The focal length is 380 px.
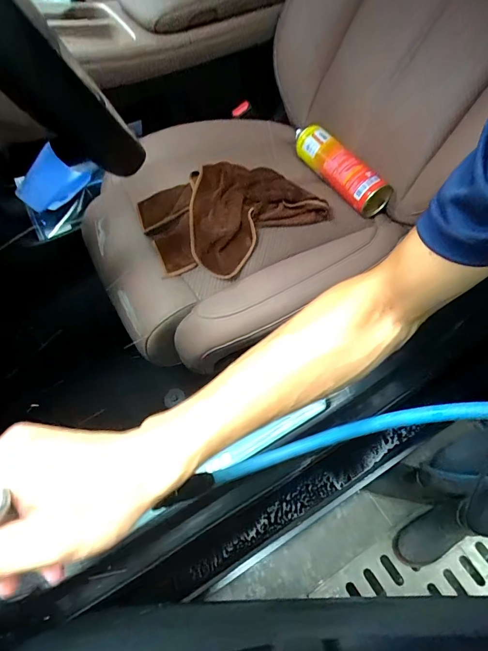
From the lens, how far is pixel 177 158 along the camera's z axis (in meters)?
0.81

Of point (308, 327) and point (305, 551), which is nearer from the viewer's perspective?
point (308, 327)

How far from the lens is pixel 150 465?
0.23m

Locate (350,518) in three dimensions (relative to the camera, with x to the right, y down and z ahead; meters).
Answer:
(0.303, 0.549, 1.075)

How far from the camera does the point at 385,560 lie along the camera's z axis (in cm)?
100.6

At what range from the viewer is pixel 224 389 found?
26.7 centimetres

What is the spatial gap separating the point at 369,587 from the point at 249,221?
0.98 meters

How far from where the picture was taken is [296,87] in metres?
0.77

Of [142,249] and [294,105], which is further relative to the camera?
[294,105]

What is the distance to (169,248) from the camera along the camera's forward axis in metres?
0.58

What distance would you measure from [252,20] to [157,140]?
0.29 meters

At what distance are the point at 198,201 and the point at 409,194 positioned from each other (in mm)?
373

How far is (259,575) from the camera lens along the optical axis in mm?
1009

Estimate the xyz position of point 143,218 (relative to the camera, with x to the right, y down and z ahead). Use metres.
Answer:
(-0.170, -0.182, 0.639)

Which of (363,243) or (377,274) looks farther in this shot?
(363,243)

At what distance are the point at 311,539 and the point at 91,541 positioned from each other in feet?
3.33

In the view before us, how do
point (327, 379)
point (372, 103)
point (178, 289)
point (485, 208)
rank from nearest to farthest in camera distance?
point (485, 208) < point (327, 379) < point (178, 289) < point (372, 103)

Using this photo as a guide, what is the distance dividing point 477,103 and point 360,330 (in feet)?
1.65

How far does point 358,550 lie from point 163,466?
102.2cm

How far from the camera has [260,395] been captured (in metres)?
0.27

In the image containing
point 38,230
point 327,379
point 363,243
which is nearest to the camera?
point 327,379

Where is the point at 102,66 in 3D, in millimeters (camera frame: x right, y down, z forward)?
(-224, -409, 596)

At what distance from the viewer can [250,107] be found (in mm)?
843
